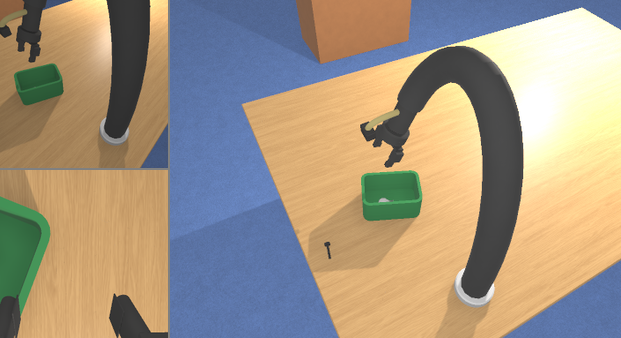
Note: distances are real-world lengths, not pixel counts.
Can you estimate how far pixel (26, 280) is from pixel (76, 258)? Reply in plain English.

Roughly 96 millimetres.

Can you estimate how far pixel (92, 216) is from pixel (53, 250)? Reply in plain English.

Roughly 69 millimetres.

Pixel (76, 258) vs pixel (26, 280): is the first one nearer the camera?

Nope.

